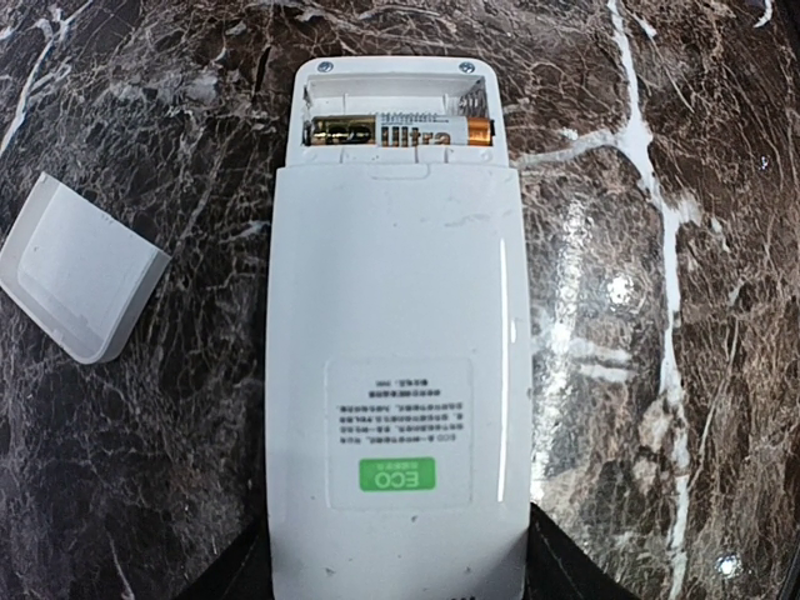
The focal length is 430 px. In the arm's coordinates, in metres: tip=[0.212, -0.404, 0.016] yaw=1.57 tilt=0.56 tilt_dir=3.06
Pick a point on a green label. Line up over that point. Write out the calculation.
Green label: pixel (381, 474)
Spot straight below the gripper: (399, 528)
Error right in the image ≈ -0.004 m
Error up in the image ≈ 0.019 m
Image right, in the arm's axes = (cos(yaw), sin(yaw)) = (cos(1.57), sin(1.57)) = (0.001, 1.000)
Image up, in the arm's axes = (-sin(yaw), cos(yaw)) = (-1.000, 0.001)
Move = error right × image right + error up × image up = -0.004 × (0.001, 1.000) + 0.019 × (-1.000, 0.001) = (-0.019, -0.004) m
Target = tip + move = (0.212, -0.404) + (-0.019, -0.004) = (0.193, -0.408) m
Distance to move = √((-0.019)² + (-0.004)²) = 0.019 m
Lined up before moving (within 0.02 m)? 0.019 < 0.02, so yes
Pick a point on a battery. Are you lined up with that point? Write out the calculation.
Battery: pixel (390, 130)
Spot straight below the gripper: (399, 528)
Error right in the image ≈ 0.000 m
Error up in the image ≈ 0.092 m
Image right, in the arm's axes = (cos(yaw), sin(yaw)) = (cos(1.57), sin(1.57)) = (0.001, 1.000)
Image up, in the arm's axes = (-sin(yaw), cos(yaw)) = (-1.000, 0.001)
Move = error right × image right + error up × image up = 0.000 × (0.001, 1.000) + 0.092 × (-1.000, 0.001) = (-0.092, 0.000) m
Target = tip + move = (0.212, -0.404) + (-0.092, 0.000) = (0.120, -0.404) m
Distance to move = √((-0.092)² + 0.000²) = 0.092 m
Lined up (within 0.02 m)? 0.092 ≥ 0.02, so no
